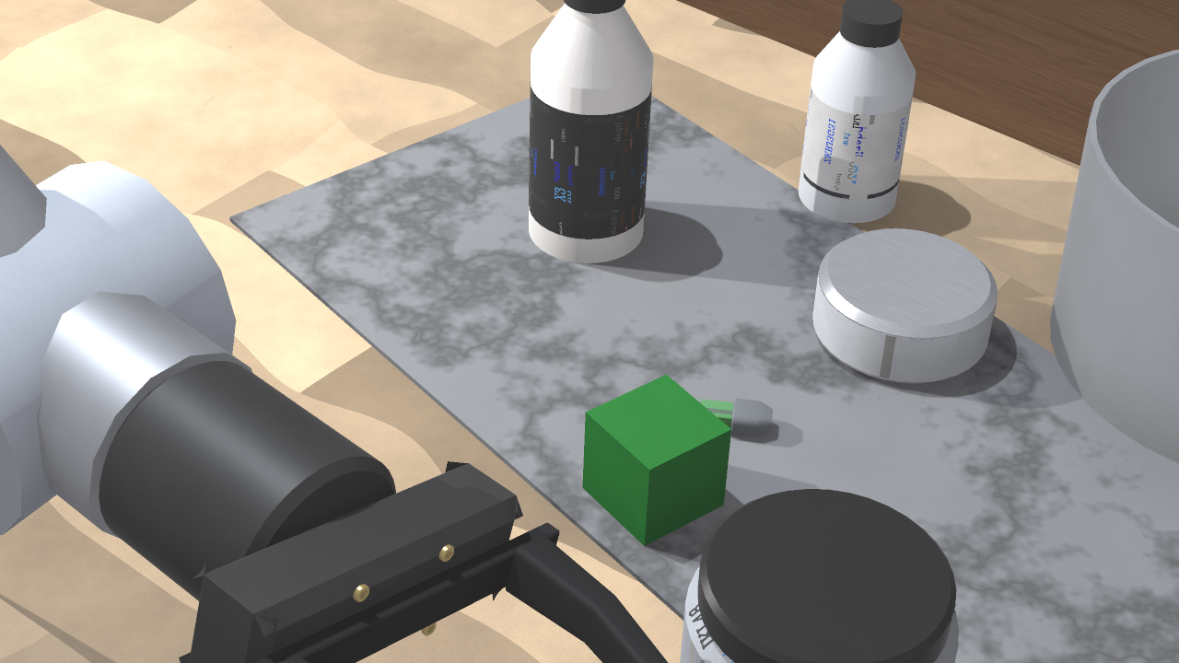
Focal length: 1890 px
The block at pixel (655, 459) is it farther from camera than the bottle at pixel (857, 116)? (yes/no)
No.
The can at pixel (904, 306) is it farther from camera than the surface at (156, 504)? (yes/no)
Yes.
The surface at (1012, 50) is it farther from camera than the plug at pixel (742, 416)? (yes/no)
Yes.
